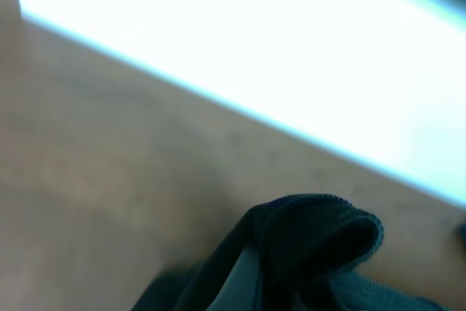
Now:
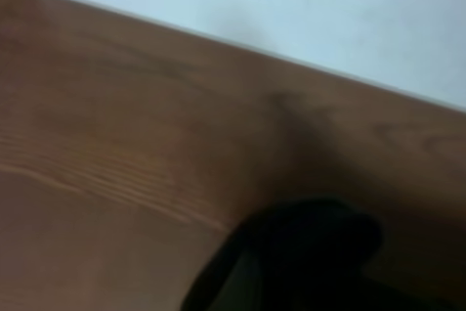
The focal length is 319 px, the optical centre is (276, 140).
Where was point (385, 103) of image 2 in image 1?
[321, 158]
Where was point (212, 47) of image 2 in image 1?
[182, 95]
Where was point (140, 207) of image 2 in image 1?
[97, 215]
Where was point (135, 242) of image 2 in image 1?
[88, 245]
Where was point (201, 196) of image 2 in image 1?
[159, 212]
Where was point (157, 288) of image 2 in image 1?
[104, 291]
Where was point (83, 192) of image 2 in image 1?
[42, 195]
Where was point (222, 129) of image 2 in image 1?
[184, 159]
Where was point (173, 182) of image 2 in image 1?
[133, 197]
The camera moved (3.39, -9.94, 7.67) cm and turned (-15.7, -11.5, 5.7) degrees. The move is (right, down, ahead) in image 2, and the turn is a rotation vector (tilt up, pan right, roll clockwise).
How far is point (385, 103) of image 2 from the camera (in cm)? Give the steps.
In image 1: (321, 158)
Lens distortion: small
Corrected for the turn = (321, 158) rotated by (15.7, 11.5, -5.7) degrees = (389, 60)
Disparity in y = 60 - 103 = -43 px
Pixels from centre = 60 - 140 = -80 px
Depth = (focal length * move down - pixels from centre * move ahead) / disparity = (319 * (-9.94) - (-80) * 7.67) / (-43) = (-3170.86 - (-613.6)) / (-43) = -2557.26 / (-43) = 59.5 cm
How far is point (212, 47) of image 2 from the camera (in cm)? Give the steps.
In image 1: (182, 95)
Lens distortion: small
Corrected for the turn = (182, 95) rotated by (15.7, 11.5, -5.7) degrees = (236, 11)
Disparity in y = 11 - 47 = -36 px
Pixels from centre = 11 - 140 = -129 px
Depth = (focal length * move down - pixels from centre * move ahead) / disparity = (319 * (-9.94) - (-129) * 7.67) / (-36) = (-3170.86 - (-989.43)) / (-36) = -2181.43 / (-36) = 60.6 cm
